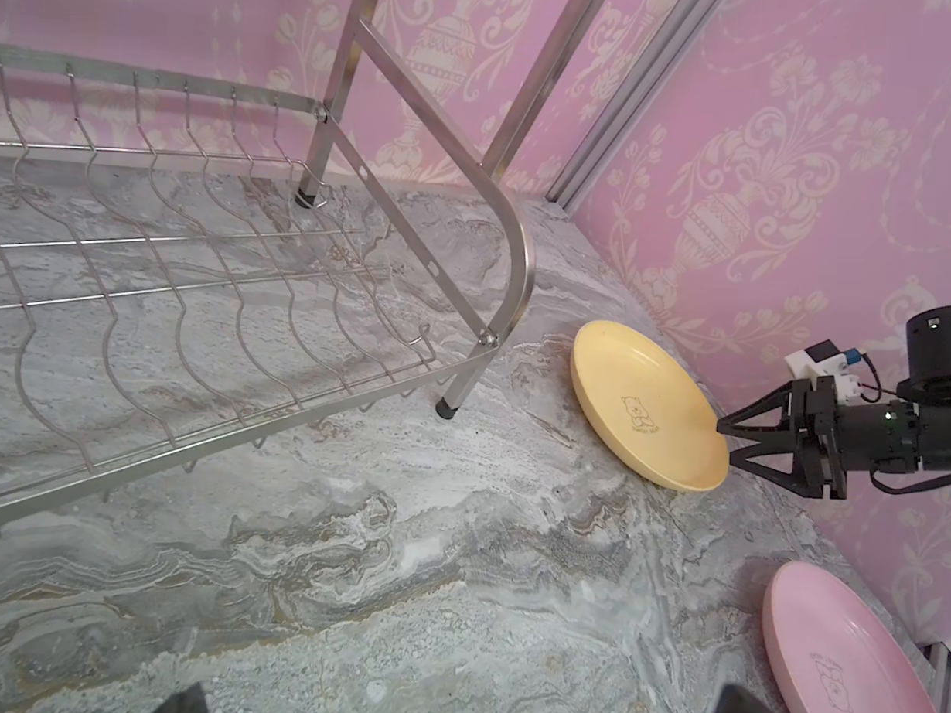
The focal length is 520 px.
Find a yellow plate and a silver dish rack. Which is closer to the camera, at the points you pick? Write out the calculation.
Yellow plate: at (648, 411), depth ≈ 56.4 cm
Silver dish rack: at (195, 250), depth ≈ 38.3 cm
Compare the depths: 38.3 < 56.4
Answer: silver dish rack
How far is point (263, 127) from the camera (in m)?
0.456
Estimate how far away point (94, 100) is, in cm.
38.4
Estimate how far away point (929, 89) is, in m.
0.529
